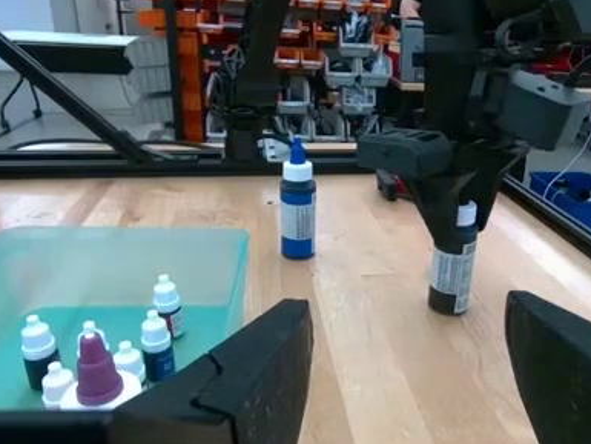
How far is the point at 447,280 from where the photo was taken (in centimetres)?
37.6

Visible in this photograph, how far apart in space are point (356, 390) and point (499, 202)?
404 millimetres

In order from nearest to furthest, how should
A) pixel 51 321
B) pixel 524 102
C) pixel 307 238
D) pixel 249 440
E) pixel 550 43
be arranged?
pixel 249 440 → pixel 550 43 → pixel 524 102 → pixel 51 321 → pixel 307 238

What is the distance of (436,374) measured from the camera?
0.33 metres

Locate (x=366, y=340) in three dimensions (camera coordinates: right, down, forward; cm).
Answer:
(5.4, 8.8, 36.6)

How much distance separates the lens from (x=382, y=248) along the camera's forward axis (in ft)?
1.65

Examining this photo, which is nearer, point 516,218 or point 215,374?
point 215,374

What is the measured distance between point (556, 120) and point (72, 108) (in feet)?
1.92

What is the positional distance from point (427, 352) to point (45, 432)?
342 millimetres

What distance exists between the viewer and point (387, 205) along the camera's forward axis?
0.62 meters

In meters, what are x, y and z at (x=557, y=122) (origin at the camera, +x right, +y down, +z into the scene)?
(0.157, -0.060, 0.279)

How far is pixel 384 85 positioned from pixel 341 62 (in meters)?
0.21

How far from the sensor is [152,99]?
2.05 m

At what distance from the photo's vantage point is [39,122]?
12.701ft

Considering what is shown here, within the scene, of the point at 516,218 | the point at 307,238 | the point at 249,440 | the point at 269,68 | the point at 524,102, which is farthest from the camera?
the point at 269,68

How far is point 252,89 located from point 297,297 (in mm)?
354

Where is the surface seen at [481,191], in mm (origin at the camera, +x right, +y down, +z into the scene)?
(137, -23, 352)

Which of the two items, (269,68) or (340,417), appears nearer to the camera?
(340,417)

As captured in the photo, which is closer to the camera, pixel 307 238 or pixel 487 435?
pixel 487 435

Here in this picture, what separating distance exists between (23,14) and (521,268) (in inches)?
168.24

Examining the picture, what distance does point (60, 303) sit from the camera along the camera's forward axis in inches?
16.65

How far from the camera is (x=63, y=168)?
0.69 meters

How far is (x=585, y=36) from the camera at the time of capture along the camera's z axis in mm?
250
